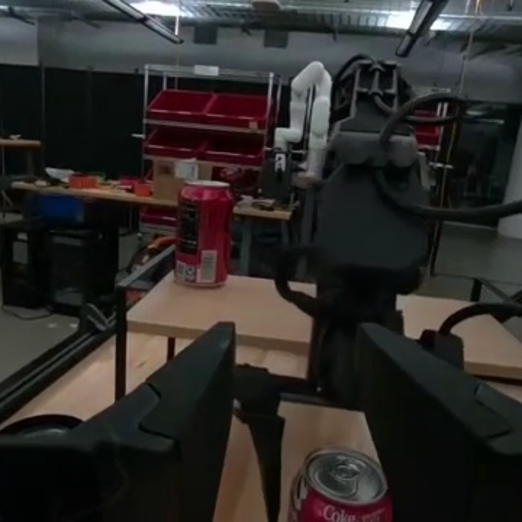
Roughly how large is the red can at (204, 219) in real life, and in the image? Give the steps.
Real size ≈ 12.0 cm
Edge pixels: (202, 284), (206, 181)
Size in pixels = √((206 - 202)² + (284 - 181)²) = 103 px
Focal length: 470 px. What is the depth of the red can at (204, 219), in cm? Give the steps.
Distance = focal length × real size / size in pixels = 470 × 12.0 / 103 = 54.8 cm
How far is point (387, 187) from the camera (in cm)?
24.9
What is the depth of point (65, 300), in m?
2.99
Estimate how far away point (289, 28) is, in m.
4.79
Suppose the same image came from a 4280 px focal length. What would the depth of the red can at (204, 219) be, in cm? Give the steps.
Distance = focal length × real size / size in pixels = 4280 × 12.0 / 103 = 498.6 cm
